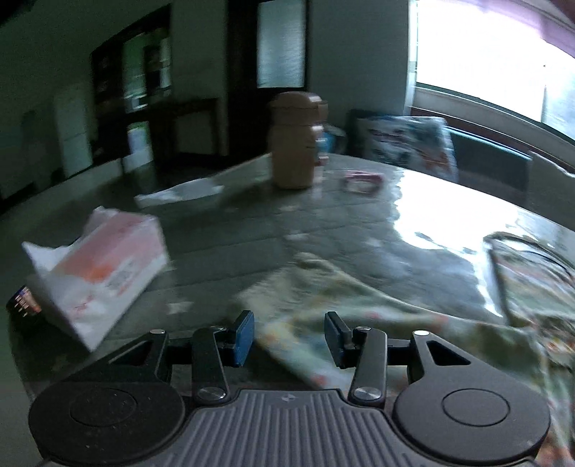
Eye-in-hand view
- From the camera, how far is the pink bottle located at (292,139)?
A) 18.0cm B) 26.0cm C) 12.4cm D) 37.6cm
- D
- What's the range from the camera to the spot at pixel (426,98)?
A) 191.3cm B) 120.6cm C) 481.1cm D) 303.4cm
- A
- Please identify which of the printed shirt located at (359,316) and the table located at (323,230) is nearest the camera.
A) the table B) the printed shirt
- B
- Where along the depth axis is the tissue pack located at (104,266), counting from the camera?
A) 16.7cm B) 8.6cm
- A
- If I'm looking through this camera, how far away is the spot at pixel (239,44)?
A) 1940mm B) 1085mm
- A
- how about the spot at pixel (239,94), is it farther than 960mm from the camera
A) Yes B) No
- A
